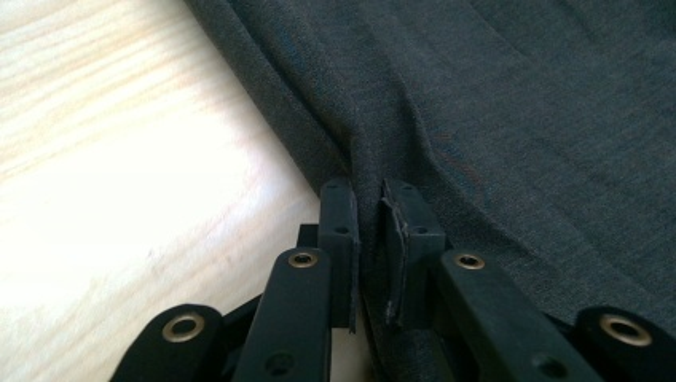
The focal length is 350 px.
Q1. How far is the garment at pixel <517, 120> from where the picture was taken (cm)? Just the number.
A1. 17.2

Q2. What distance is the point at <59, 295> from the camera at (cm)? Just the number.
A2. 9.9

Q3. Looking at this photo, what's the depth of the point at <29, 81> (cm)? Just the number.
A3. 12.8

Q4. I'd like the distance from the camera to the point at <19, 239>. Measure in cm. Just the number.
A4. 10.4

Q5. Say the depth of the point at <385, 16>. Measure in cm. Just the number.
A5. 16.2

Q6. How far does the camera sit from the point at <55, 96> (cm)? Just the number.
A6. 12.6

